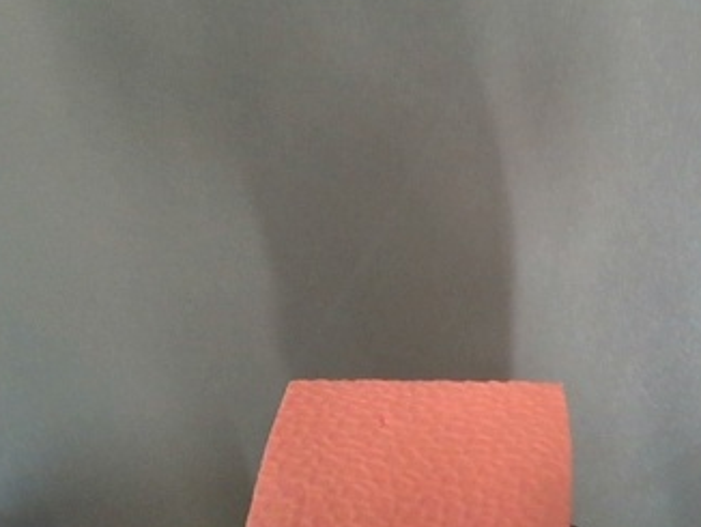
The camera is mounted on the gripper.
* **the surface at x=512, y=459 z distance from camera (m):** 0.154
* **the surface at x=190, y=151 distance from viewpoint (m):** 0.243
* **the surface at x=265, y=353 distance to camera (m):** 0.257
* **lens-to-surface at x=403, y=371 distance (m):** 0.248
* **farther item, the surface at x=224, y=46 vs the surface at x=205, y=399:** surface at x=205, y=399
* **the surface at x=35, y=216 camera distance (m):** 0.262
